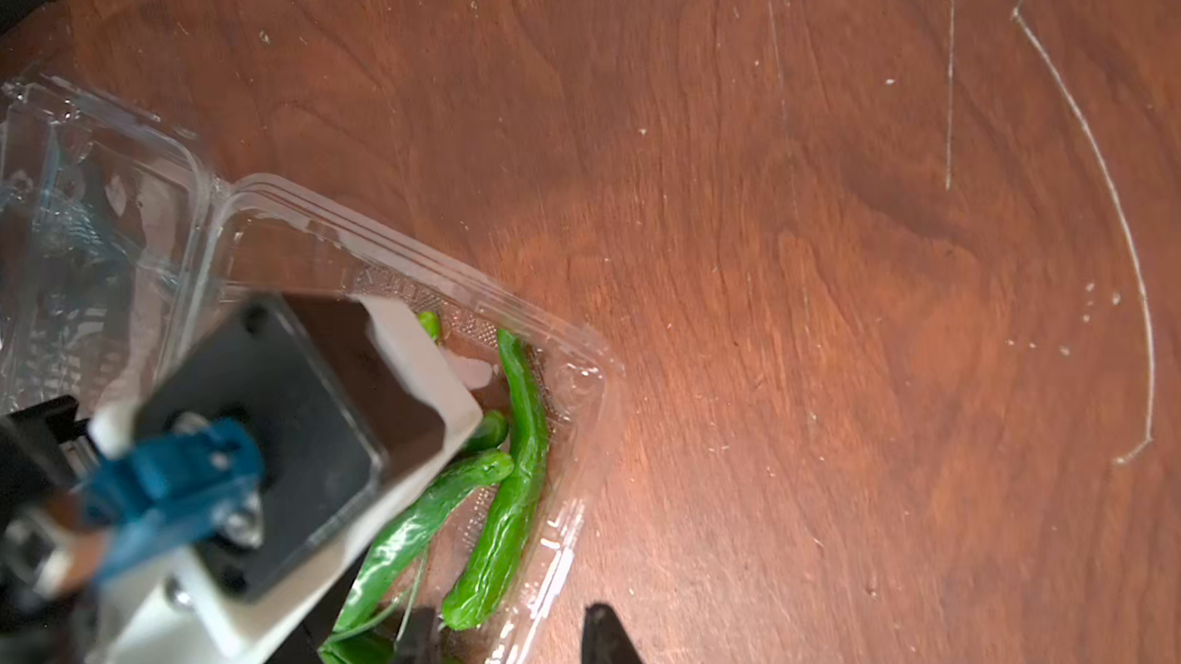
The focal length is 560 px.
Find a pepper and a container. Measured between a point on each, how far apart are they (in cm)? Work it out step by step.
Pepper: at (487, 578), depth: about 19.7 cm
Container: at (126, 246), depth: about 24.7 cm
Difference across the image: about 20.0 cm
Depth difference = 24.7 - 19.7 = 5.0 cm
Total distance = sqrt(difference across the image^2 + depth difference^2) = sqrt(20.0^2 + 5.0^2) = 20.6 cm
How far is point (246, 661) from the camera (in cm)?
10.4
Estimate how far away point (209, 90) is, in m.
0.227
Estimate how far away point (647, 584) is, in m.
0.188
